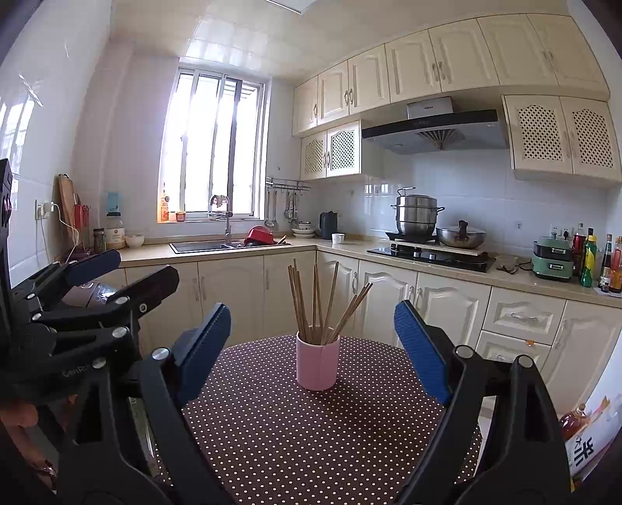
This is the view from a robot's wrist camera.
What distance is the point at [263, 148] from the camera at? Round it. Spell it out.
Seven feet.
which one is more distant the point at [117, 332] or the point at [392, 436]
The point at [392, 436].
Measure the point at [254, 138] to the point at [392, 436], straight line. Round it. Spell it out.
Seven feet.
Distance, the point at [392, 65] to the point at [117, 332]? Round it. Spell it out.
Six feet.
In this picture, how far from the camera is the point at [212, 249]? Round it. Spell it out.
Five feet.
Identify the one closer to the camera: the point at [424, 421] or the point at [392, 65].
The point at [424, 421].
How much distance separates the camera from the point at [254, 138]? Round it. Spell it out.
Seven feet.
